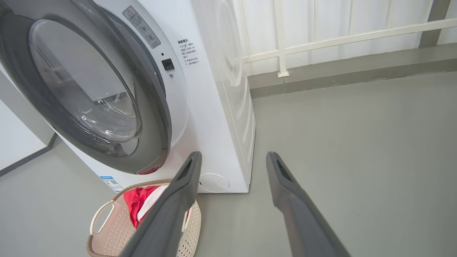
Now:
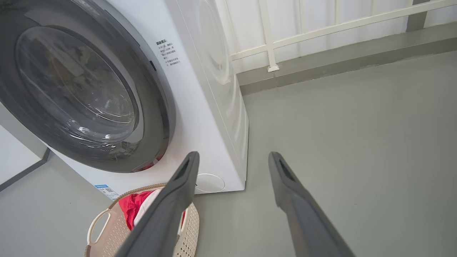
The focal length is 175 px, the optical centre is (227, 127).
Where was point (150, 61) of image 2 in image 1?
[168, 59]
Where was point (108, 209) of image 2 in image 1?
[113, 200]
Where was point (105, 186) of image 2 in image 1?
[110, 178]
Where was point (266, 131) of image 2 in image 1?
[272, 136]
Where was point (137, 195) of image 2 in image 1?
[143, 189]
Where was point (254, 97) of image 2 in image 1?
[262, 101]
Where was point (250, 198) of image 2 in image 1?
[254, 201]
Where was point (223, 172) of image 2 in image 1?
[229, 173]
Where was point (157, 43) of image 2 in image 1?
[178, 42]
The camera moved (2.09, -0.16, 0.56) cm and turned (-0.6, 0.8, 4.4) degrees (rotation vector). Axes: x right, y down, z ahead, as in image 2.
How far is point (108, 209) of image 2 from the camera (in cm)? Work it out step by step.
Match in image 1: (113, 200)
Lens distortion: small
With the camera's turn undone = (113, 200) rotated by (0.6, -0.8, -4.4) degrees = (116, 207)
Parallax in x = 116 − 108 = 8 px, too small to triangulate
Depth by eye ≈ 55.0 cm
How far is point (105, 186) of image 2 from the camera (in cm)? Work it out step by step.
Match in image 1: (110, 178)
Lens distortion: small
With the camera's turn undone = (110, 178) rotated by (0.6, -0.8, -4.4) degrees = (111, 185)
Parallax in x = 111 − 105 = 6 px, too small to triangulate
Depth by eye ≈ 68.0 cm
